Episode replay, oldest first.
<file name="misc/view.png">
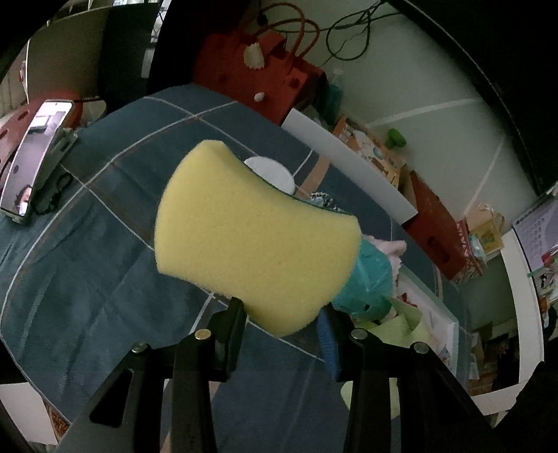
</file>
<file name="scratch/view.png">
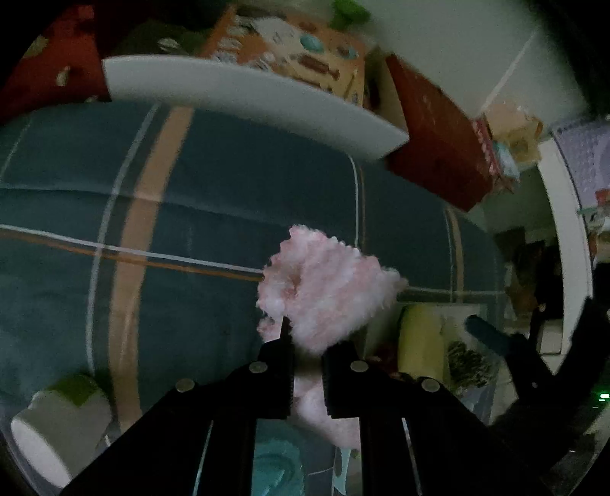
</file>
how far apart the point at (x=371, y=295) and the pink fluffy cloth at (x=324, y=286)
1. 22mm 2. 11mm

1

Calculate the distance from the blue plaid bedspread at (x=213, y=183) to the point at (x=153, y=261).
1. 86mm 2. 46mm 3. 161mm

1

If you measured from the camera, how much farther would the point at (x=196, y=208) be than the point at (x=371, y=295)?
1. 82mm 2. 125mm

1

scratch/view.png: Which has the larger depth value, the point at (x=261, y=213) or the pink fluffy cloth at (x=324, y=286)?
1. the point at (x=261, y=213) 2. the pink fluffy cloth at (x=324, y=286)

1

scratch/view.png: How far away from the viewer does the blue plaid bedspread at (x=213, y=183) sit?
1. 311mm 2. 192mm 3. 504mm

2

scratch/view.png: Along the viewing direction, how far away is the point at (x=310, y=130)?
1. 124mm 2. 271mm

2

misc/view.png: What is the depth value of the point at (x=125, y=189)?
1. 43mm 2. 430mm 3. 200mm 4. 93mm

3

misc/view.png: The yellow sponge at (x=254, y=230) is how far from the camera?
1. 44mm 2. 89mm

2

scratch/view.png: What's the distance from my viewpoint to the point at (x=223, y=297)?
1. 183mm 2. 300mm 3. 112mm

1

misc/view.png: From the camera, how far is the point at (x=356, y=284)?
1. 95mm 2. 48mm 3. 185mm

3

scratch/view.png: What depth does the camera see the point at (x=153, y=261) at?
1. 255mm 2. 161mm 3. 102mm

2

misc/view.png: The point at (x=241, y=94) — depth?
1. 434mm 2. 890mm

1

